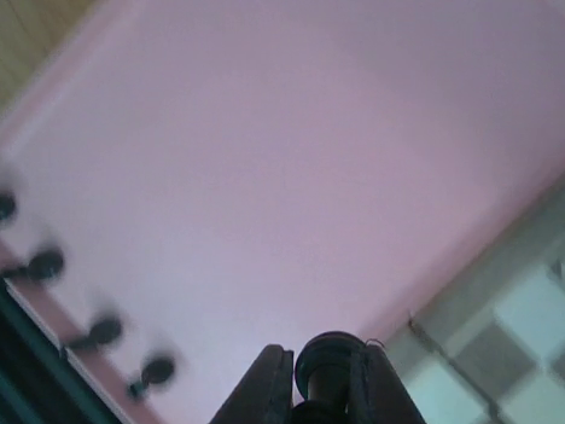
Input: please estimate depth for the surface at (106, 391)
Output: 25.4cm
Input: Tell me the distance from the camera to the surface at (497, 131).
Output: 21.8cm
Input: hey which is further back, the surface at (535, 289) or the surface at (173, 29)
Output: The surface at (173, 29)
